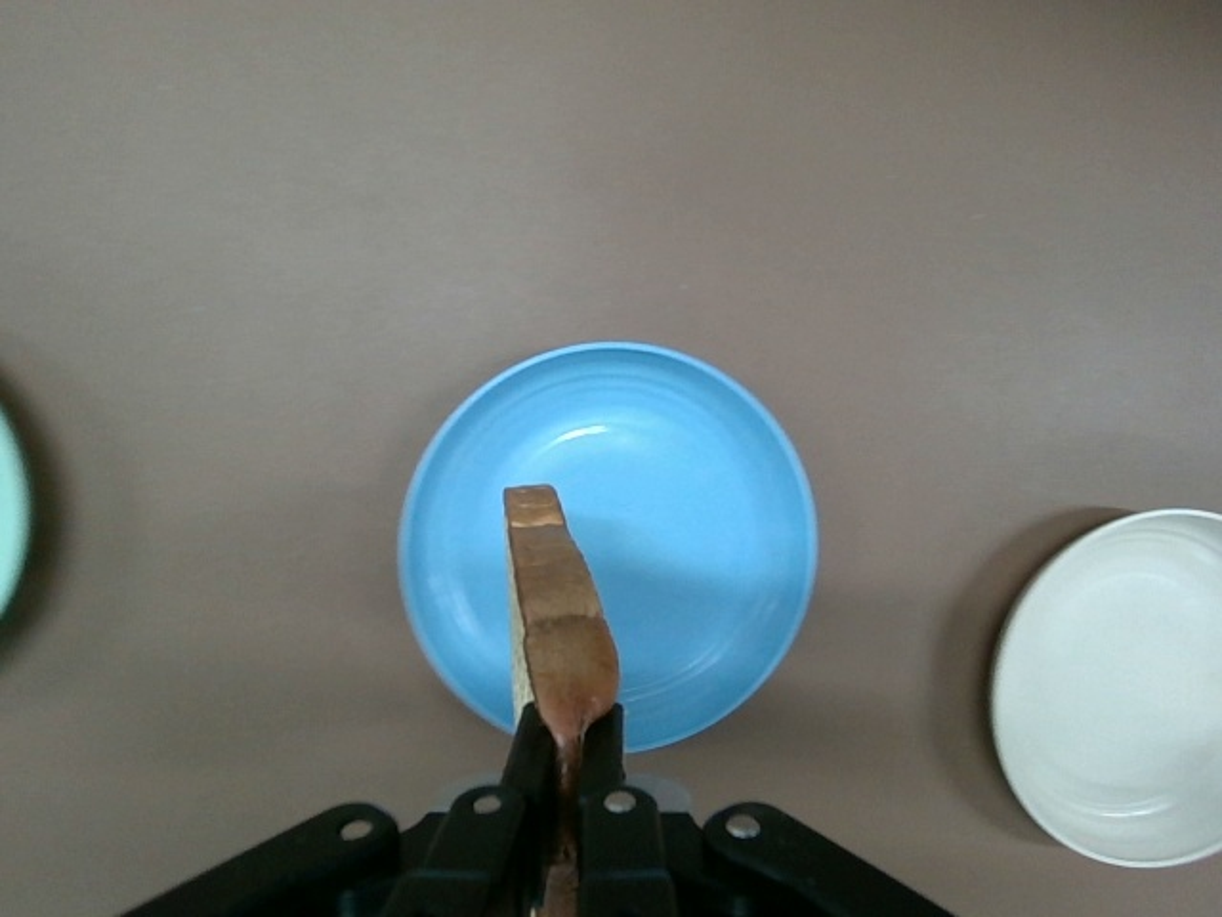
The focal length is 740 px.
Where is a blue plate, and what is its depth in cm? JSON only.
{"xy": [676, 476], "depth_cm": 37.5}
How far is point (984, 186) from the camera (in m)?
0.39
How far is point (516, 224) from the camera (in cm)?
36.2
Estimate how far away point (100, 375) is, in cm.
34.2
